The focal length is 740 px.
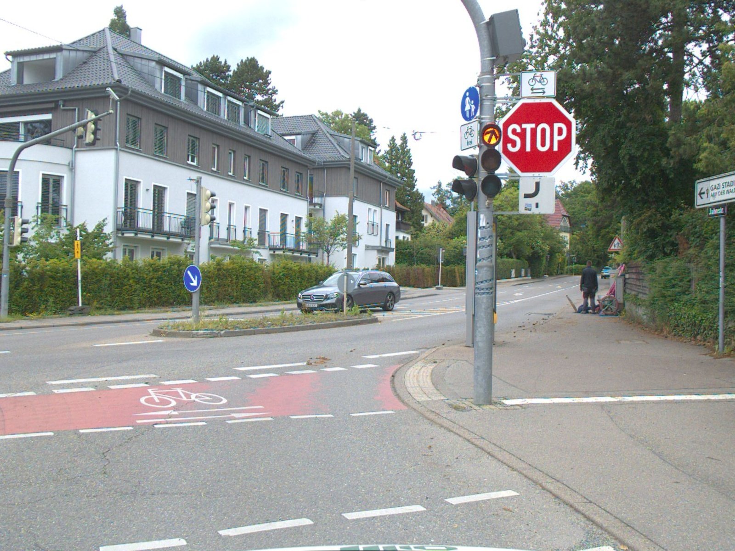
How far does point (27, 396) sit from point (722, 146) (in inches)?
533

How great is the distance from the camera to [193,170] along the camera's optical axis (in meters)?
40.7

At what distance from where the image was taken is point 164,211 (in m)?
38.7

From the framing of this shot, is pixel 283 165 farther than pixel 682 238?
Yes

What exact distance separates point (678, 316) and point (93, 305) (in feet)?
66.6

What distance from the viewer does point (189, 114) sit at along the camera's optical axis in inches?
1557

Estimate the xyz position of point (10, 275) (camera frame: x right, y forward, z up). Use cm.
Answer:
(-1232, 2548, -1)

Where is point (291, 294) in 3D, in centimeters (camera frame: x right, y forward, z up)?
(-383, 3695, -91)

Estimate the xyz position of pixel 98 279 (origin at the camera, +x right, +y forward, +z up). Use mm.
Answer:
(-10124, 27850, -138)

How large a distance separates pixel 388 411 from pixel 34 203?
101 ft

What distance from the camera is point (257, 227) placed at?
155ft

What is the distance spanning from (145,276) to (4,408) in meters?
21.7

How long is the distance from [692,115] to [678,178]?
3747mm

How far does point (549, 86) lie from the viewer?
8.88 meters

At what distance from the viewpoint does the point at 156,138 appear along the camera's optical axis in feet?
125

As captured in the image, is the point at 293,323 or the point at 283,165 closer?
the point at 293,323

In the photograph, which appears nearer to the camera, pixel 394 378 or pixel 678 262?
pixel 394 378

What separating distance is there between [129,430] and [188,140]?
3522cm

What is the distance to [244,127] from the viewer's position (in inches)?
1866

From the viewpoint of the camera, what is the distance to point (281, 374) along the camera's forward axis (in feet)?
36.4

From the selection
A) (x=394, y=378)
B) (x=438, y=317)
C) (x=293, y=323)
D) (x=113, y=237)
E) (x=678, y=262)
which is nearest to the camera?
(x=394, y=378)

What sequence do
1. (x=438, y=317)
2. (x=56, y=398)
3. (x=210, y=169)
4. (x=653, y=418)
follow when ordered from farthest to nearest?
(x=210, y=169), (x=438, y=317), (x=56, y=398), (x=653, y=418)

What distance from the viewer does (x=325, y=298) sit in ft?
83.1
